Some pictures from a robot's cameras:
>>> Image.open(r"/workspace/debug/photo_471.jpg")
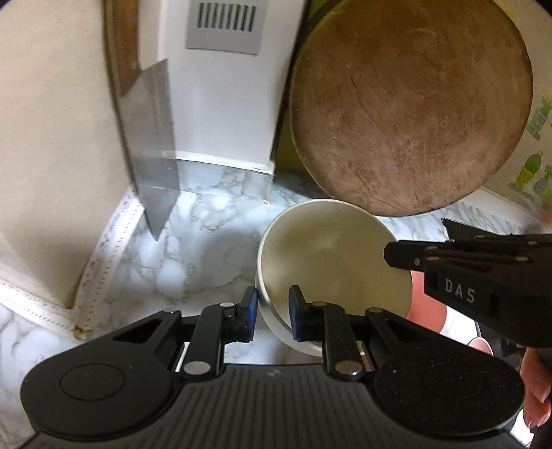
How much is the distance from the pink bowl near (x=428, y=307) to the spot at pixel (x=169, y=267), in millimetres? Just about 315 mm.
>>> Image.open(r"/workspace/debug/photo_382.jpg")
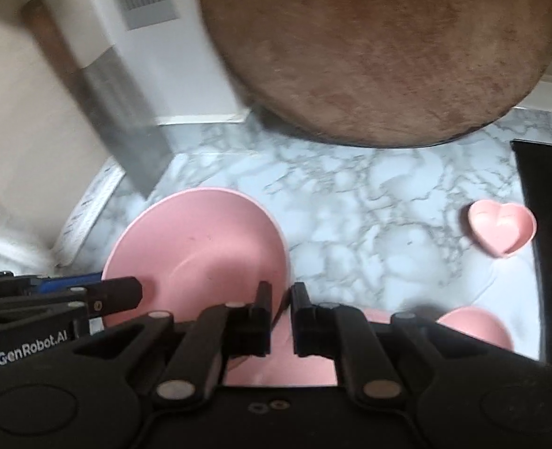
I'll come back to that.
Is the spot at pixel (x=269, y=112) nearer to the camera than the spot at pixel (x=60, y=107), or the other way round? The spot at pixel (x=60, y=107) is closest.
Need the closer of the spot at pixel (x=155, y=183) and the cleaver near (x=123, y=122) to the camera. Going with the cleaver near (x=123, y=122).
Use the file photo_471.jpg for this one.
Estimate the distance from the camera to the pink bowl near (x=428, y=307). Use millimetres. I'd say 265 mm.
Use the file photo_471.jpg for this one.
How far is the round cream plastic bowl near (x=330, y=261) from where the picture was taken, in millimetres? 217 mm.
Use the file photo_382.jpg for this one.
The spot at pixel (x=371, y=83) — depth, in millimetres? Looks like 346 mm.
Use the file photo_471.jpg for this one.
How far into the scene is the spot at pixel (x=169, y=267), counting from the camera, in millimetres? Looks like 279 mm.
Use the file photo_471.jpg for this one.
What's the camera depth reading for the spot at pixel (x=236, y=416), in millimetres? About 44 mm.
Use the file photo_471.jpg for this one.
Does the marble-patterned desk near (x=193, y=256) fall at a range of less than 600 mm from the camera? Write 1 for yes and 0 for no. 1
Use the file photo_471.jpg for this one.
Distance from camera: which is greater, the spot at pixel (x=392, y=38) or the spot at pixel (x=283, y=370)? The spot at pixel (x=392, y=38), I'd say.
